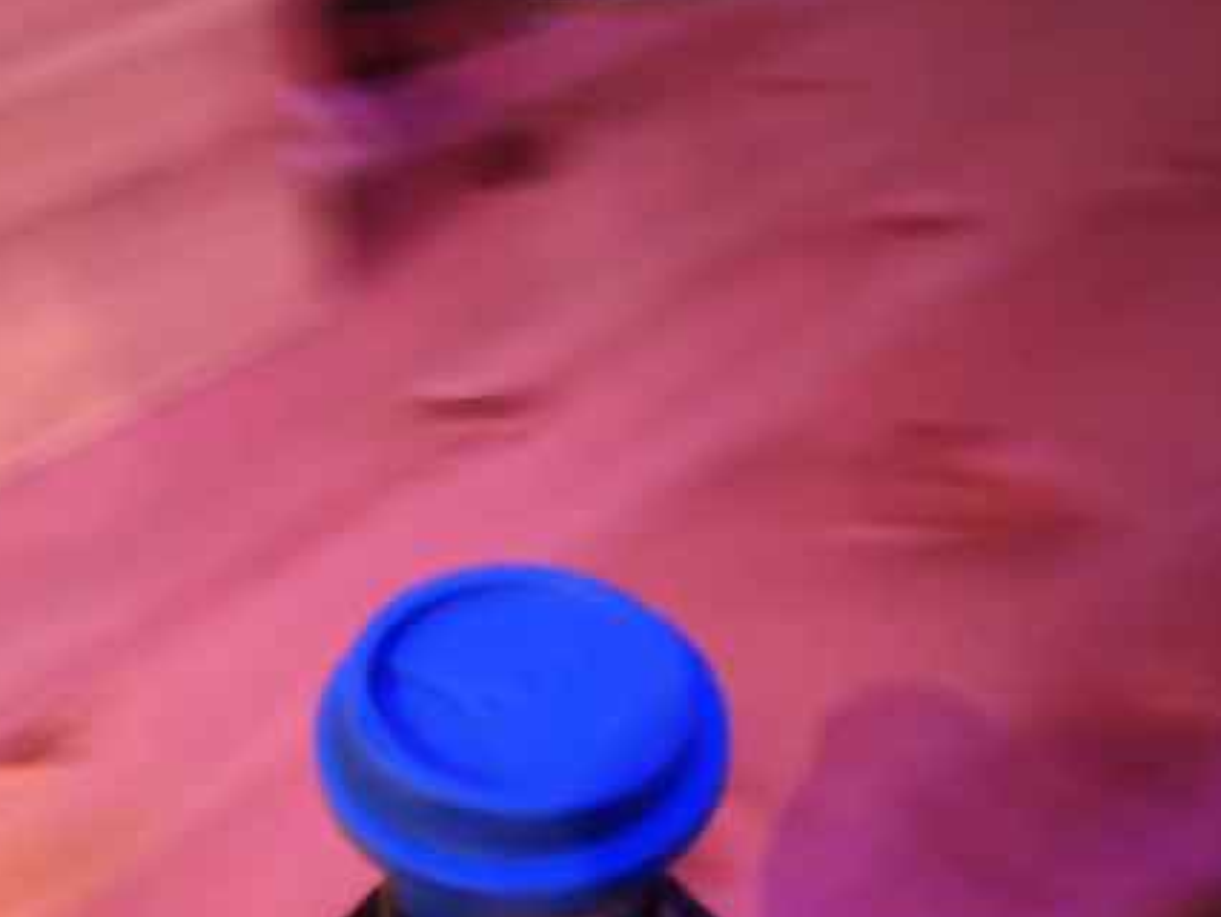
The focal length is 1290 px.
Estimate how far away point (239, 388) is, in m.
0.373
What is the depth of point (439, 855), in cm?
10.3
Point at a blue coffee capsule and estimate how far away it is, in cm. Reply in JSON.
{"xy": [525, 755], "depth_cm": 10.6}
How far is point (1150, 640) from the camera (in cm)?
29.5
